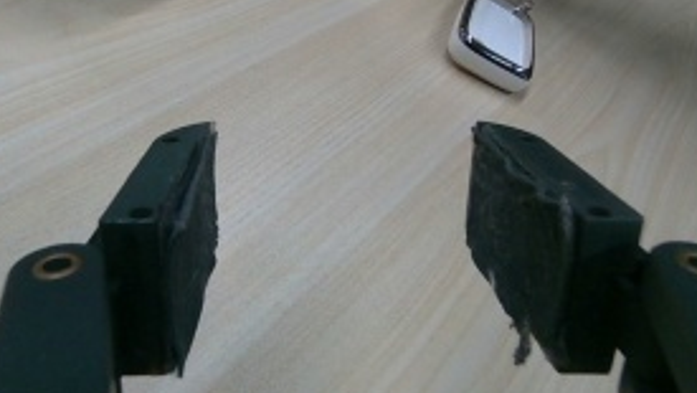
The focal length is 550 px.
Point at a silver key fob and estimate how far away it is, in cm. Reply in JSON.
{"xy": [490, 41], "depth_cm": 26.2}
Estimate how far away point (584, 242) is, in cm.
6.9
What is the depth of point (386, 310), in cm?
16.8
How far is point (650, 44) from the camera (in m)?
0.332
